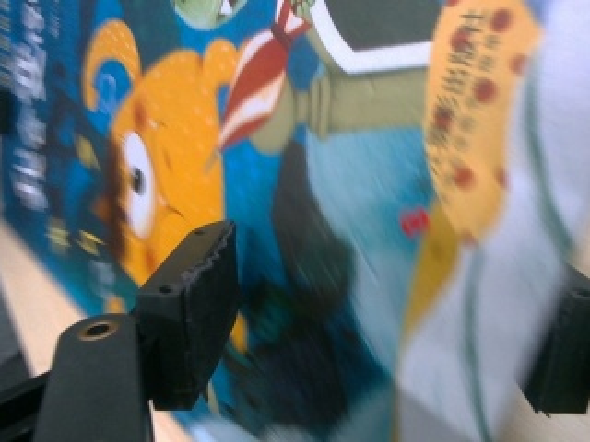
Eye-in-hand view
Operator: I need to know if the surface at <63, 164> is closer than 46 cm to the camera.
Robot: yes
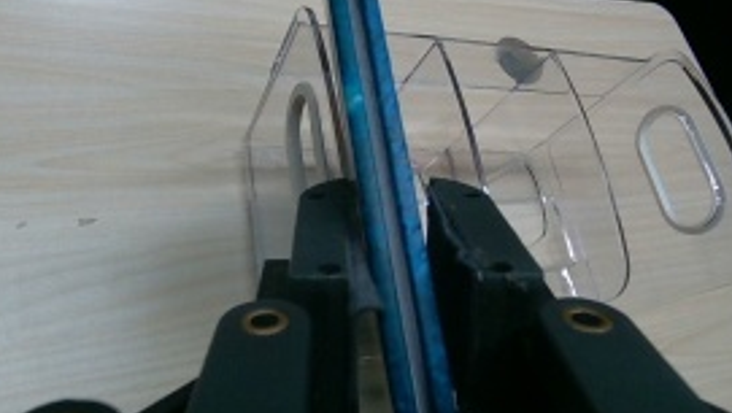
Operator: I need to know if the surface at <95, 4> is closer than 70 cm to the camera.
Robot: yes
